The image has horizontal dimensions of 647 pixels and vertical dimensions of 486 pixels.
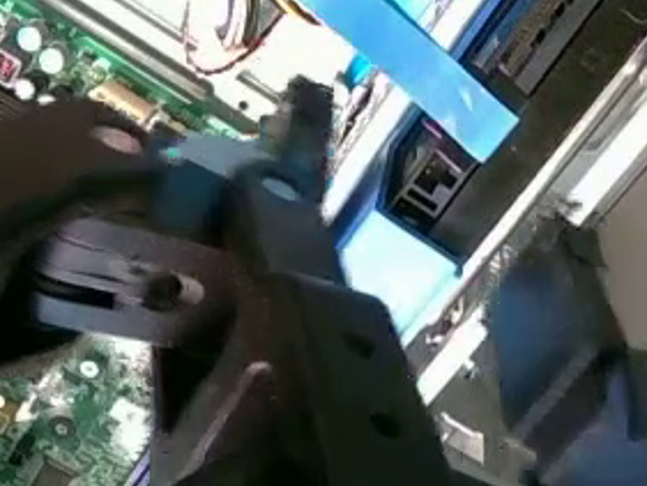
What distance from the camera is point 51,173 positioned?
97mm

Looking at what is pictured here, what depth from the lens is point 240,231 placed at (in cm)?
10.6

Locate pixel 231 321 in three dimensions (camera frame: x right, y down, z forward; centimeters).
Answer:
(-1.1, 0.9, 11.0)

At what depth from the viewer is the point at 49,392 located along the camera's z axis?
37.9 cm

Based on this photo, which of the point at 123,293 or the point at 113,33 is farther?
the point at 113,33

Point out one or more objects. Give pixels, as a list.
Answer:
- flat blue cable (401, 42)

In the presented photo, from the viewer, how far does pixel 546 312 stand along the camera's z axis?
13.3 cm

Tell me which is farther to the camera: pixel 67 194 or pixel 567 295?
pixel 567 295

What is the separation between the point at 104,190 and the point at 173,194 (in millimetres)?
10

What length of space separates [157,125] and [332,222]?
14.9 centimetres

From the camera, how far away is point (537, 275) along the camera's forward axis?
14.1 cm

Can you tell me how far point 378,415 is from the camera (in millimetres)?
82

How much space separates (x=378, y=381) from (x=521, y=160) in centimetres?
9.4

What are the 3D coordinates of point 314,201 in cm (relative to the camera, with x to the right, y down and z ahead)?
(-0.1, -0.5, 11.8)

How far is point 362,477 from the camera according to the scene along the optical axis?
0.073 metres

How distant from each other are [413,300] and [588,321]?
0.059 m

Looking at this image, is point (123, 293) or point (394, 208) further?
point (394, 208)

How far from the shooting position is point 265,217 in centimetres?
10.7
